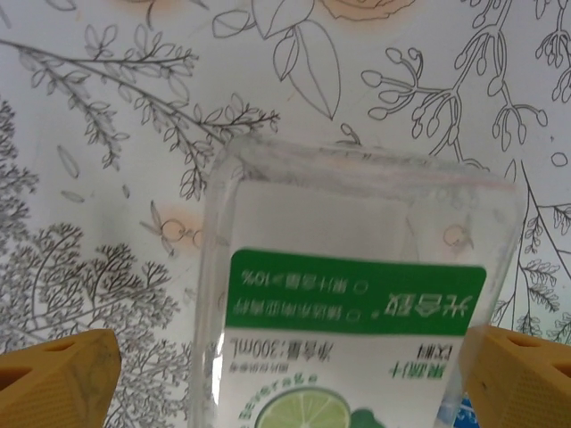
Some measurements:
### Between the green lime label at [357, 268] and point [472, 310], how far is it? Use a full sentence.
The 3D distance between point [472, 310] and the green lime label at [357, 268] comes to 2.9 cm.

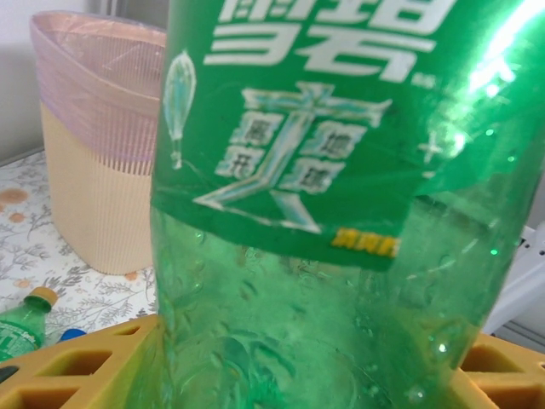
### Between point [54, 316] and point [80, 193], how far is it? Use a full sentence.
The 3D distance between point [80, 193] and point [54, 316] comes to 16.1 cm.

